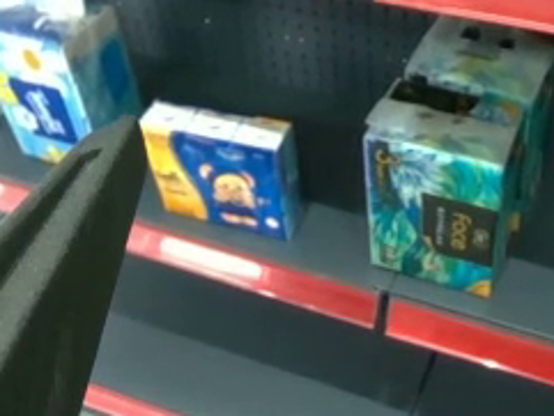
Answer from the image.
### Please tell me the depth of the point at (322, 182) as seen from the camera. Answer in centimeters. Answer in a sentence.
I'd estimate 89.7 centimeters.

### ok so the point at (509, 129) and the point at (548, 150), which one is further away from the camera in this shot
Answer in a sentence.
The point at (548, 150), it's more distant.

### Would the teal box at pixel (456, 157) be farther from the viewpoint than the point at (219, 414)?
no

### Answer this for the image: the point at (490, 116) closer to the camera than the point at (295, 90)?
yes

